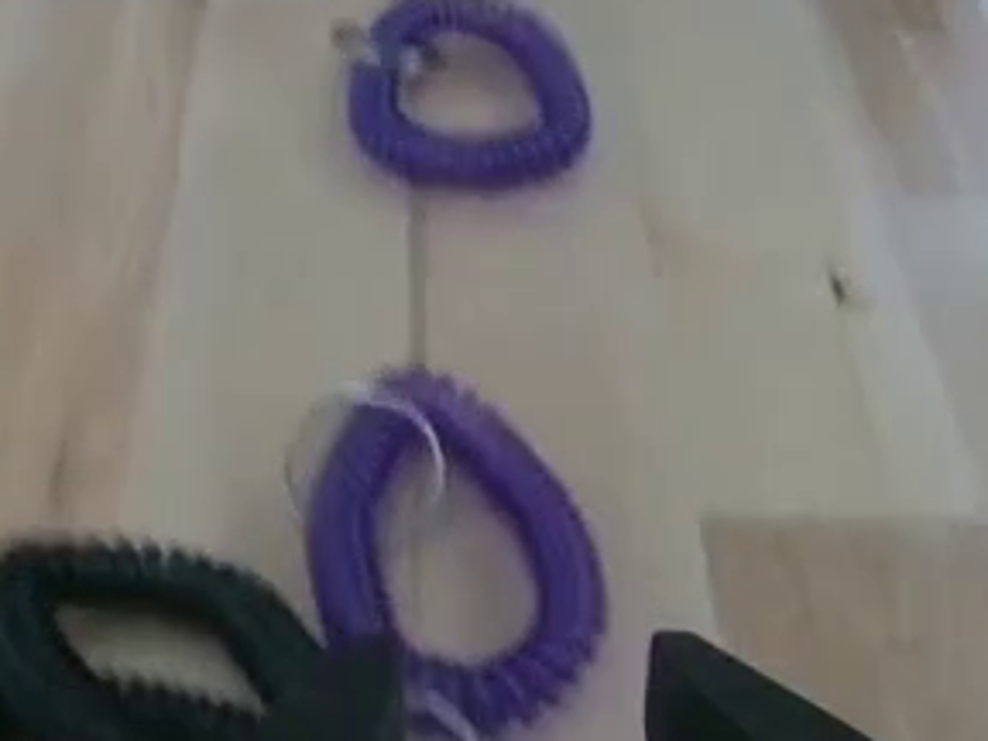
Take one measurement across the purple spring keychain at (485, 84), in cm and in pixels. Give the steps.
Physical size: about 4.6 cm
Edges: (347, 104), (578, 71)
Size in pixels = sqrt((578 - 347)^2 + (104 - 71)^2) = 233 px
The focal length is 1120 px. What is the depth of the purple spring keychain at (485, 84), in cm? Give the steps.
Depth = focal length * physical size / size in pixels = 1120 * 4.6 / 233 = 22.1 cm
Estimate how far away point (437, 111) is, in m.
0.22
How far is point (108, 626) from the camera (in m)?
0.15
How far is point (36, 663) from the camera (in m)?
0.14
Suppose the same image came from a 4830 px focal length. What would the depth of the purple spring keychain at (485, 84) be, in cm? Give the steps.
Depth = focal length * physical size / size in pixels = 4830 * 4.6 / 233 = 95.4 cm
